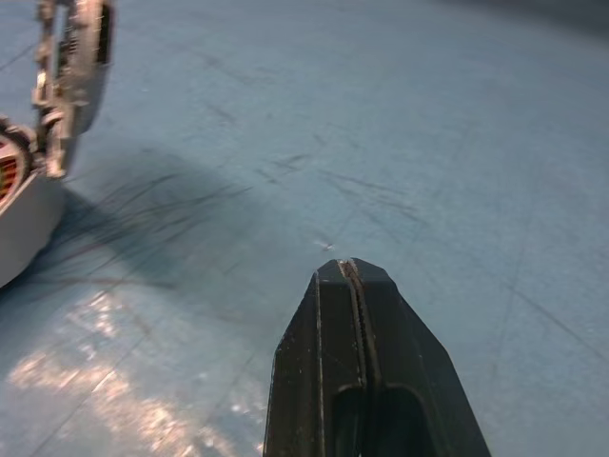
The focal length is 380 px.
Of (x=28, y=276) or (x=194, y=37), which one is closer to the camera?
(x=28, y=276)

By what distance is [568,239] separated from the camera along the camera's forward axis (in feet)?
0.626

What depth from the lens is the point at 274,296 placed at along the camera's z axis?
0.507 feet

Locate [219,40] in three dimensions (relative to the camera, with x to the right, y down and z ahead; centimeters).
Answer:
(-6.6, -15.3, 29.7)

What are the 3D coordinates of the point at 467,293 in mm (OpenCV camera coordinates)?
(72, 27, 163)

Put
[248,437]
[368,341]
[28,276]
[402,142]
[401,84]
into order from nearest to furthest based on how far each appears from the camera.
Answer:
[368,341]
[248,437]
[28,276]
[402,142]
[401,84]

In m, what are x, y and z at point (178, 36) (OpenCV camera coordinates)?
(-0.099, -0.157, 0.297)

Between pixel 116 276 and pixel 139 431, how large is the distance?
0.063 meters

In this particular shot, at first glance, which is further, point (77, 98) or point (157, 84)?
point (157, 84)

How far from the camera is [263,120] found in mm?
232

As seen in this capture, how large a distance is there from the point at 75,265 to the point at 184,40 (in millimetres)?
215

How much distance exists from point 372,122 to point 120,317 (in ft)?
0.594

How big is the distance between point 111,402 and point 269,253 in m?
0.081

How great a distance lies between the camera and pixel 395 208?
0.628ft

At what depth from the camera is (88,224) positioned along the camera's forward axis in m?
0.171

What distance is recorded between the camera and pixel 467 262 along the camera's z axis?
0.570ft

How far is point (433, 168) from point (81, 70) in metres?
0.175

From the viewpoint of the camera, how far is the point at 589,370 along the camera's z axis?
0.478 ft

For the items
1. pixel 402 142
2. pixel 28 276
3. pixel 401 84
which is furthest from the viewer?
pixel 401 84

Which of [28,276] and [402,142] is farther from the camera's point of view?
[402,142]

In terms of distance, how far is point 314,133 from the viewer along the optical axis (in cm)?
22.7

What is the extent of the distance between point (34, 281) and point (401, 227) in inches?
6.40

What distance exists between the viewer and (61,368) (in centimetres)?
12.9
